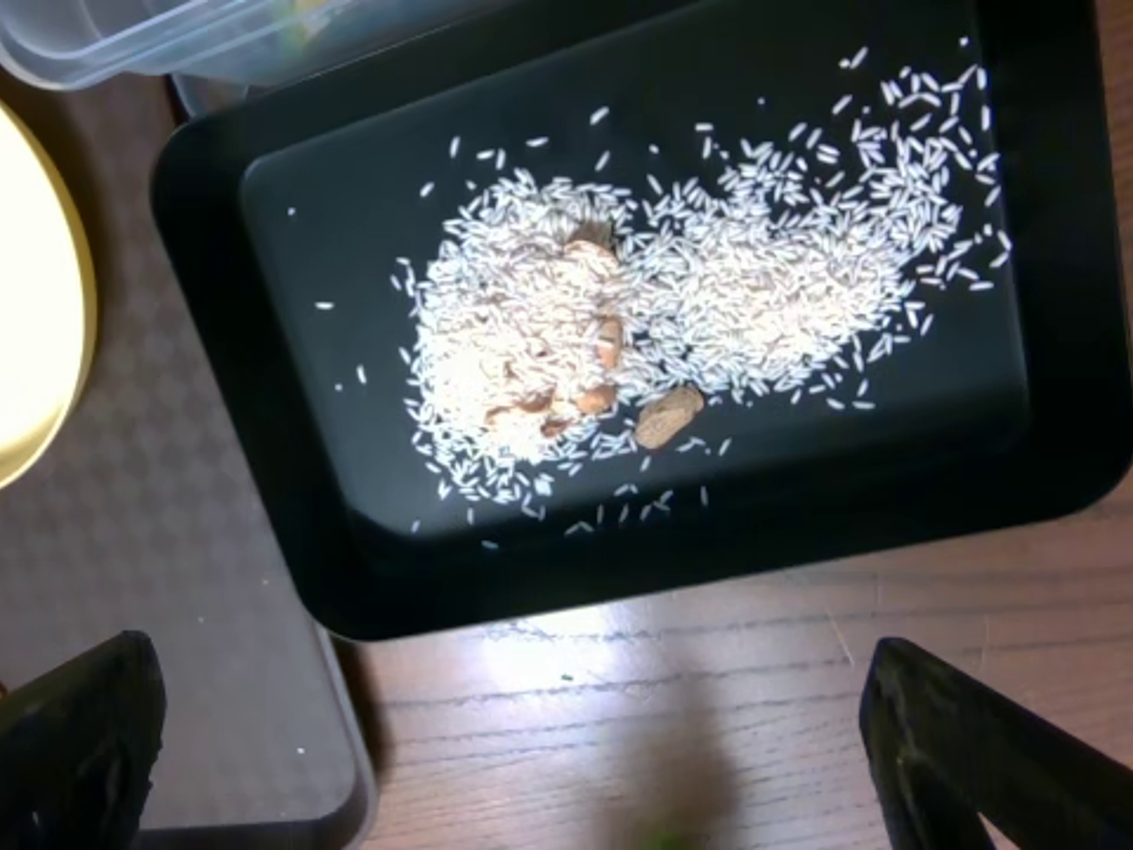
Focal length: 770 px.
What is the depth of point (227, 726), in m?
0.348
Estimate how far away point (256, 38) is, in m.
0.198
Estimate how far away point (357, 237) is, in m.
0.276
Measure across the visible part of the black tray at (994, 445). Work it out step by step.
Physical size ~ 27.5 cm
Opposite edges: (214, 365), (1113, 199)
Size in the image = sqrt((1113 - 214)**2 + (365 - 199)**2) = 914 px
